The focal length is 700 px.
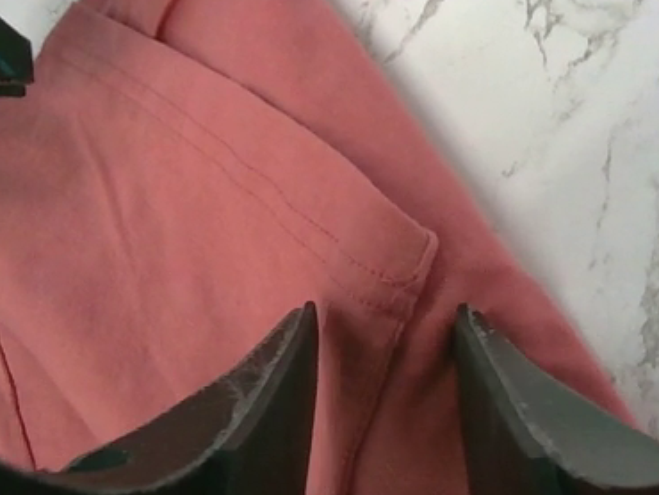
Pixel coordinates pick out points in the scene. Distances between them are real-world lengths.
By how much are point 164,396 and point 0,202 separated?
0.287ft

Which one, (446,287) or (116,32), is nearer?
(446,287)

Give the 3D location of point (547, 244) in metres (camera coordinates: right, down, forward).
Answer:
(0.051, -0.001, 0.158)

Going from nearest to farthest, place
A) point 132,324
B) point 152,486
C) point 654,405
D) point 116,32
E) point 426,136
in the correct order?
point 152,486, point 654,405, point 426,136, point 132,324, point 116,32

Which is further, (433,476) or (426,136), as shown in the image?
(426,136)

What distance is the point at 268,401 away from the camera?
97 mm

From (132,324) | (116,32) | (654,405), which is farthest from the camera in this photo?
(116,32)

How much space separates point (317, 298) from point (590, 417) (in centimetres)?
8.7

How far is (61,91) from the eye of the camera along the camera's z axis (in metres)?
0.237

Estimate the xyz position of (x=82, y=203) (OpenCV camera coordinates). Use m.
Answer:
(-0.074, -0.013, 0.218)

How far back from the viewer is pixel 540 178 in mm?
164

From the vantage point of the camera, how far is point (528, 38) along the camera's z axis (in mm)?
175

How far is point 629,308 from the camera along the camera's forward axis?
145 mm

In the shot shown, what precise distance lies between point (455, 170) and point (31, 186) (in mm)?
135

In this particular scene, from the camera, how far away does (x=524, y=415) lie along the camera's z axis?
88mm

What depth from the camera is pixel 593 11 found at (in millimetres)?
167

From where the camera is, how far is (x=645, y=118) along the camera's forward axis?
0.154m

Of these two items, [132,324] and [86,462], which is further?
[132,324]

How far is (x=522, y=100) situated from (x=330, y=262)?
64mm

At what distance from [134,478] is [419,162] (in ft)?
0.377

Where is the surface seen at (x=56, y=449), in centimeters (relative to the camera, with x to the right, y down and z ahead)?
(-8.1, 6.0, 21.7)

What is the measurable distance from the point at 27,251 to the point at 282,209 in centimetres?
9.1

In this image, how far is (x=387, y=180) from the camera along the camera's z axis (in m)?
0.168
